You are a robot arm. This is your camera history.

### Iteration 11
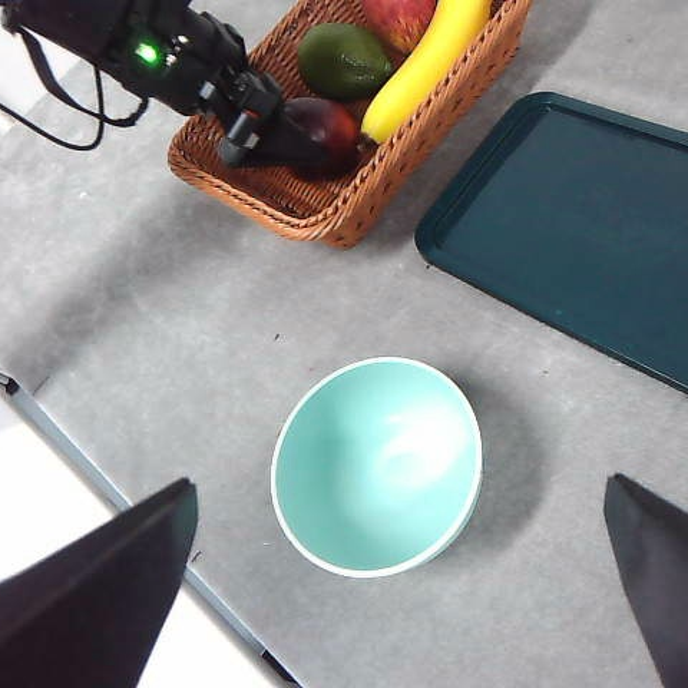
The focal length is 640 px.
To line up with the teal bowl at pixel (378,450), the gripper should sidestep left.
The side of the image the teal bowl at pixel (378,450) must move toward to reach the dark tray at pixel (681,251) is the right.

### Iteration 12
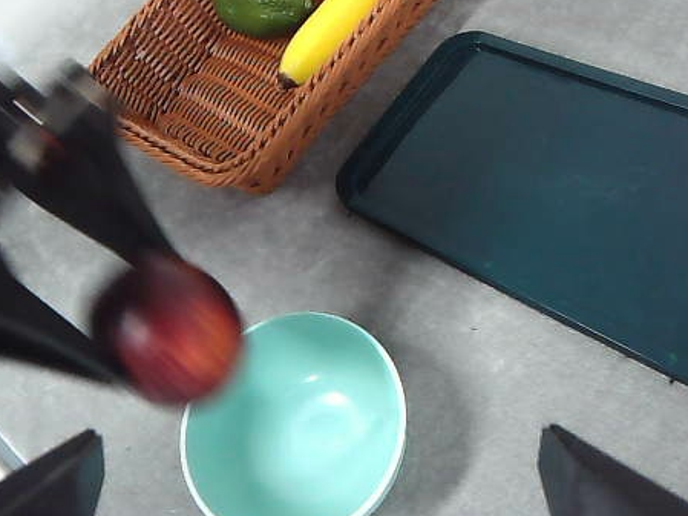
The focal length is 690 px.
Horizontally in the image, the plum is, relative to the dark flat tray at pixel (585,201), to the left.
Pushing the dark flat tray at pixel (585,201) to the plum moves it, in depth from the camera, closer
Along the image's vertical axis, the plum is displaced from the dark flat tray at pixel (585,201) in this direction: down.

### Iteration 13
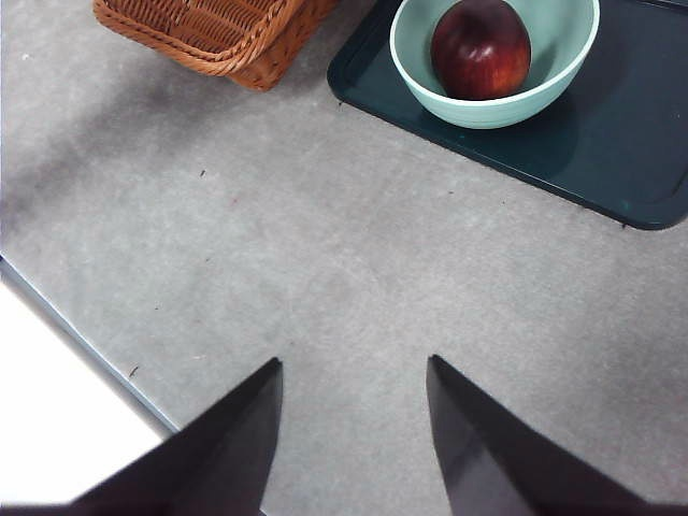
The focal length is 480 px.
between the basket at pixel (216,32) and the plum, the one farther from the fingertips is the basket.
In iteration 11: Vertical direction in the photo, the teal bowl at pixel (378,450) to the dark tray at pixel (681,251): up.
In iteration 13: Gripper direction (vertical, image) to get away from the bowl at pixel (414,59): down.
